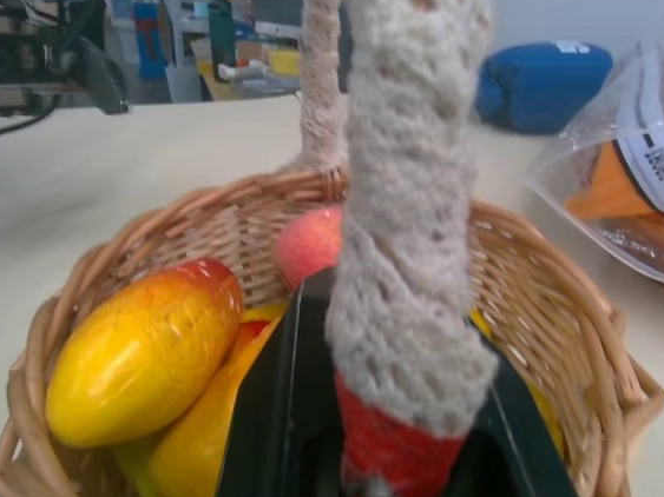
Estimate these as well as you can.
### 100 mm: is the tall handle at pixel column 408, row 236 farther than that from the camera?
no

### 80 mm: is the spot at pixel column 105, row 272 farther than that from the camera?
yes

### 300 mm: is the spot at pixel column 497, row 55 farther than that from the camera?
yes

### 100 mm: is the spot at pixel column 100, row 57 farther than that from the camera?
yes

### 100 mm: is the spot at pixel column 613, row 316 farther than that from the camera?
yes

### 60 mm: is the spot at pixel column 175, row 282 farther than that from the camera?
yes

